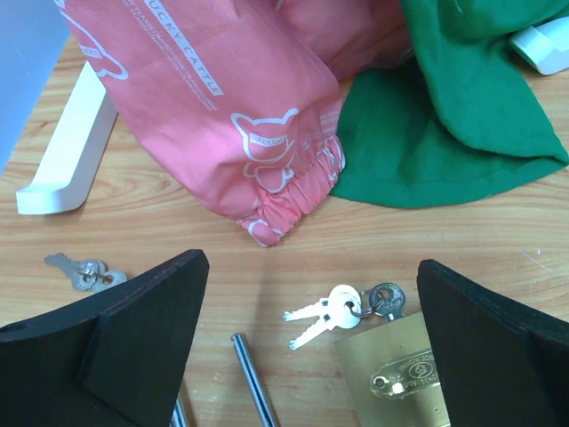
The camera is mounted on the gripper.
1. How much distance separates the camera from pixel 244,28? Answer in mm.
Roughly 128 millimeters.
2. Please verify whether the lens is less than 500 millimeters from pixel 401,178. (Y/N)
Y
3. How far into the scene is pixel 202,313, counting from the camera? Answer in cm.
Roughly 22.2 centimeters from the viewpoint.
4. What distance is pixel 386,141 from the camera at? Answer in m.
Depth: 0.242 meters.
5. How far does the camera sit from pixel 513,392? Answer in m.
Roughly 0.075 meters from the viewpoint.
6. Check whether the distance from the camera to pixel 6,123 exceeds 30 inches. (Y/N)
N
